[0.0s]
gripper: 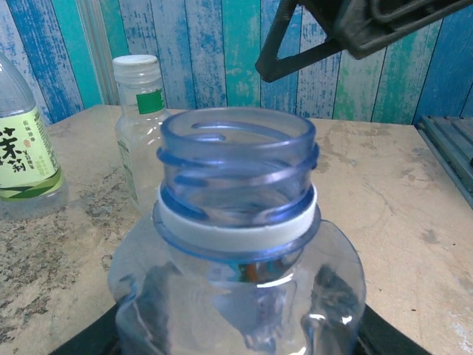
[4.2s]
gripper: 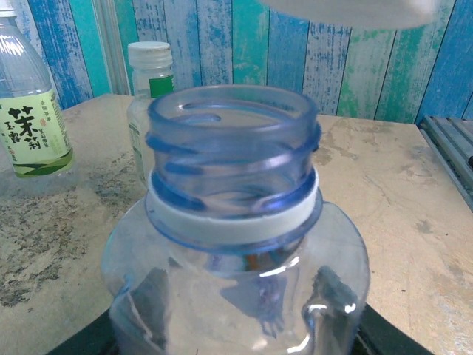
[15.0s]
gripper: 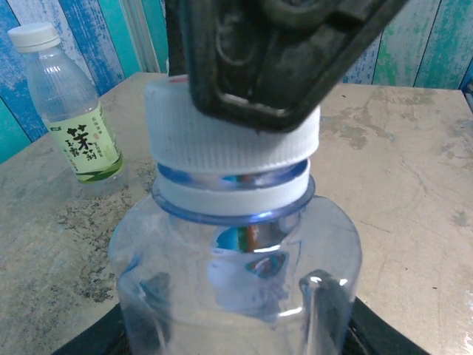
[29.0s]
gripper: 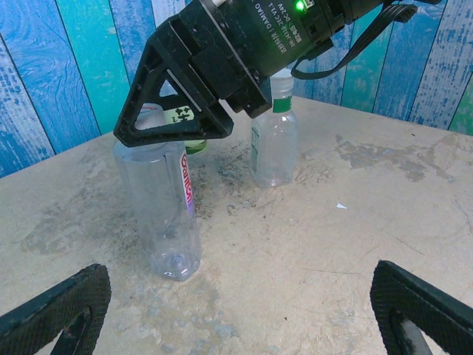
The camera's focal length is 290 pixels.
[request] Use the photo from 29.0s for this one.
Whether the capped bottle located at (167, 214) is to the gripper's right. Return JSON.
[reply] {"estimate": false}
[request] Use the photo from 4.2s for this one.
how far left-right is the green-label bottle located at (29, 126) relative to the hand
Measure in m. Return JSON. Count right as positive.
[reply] {"right_m": -0.215}
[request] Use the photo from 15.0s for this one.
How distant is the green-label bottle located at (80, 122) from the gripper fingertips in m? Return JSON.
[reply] {"estimate_m": 0.292}
